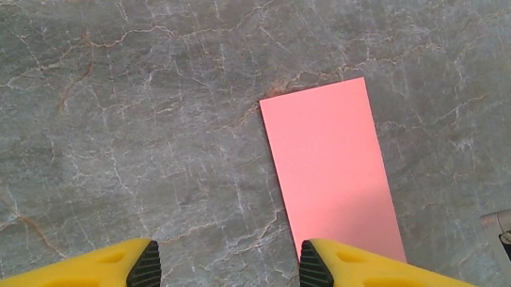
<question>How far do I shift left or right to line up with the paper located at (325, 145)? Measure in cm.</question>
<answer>right 6.4</answer>
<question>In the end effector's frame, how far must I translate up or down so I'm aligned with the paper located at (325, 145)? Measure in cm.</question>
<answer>down 5.4</answer>
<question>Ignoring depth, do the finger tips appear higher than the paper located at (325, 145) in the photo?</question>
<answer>no</answer>
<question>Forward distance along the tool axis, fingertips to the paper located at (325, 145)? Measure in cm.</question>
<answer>15.0</answer>
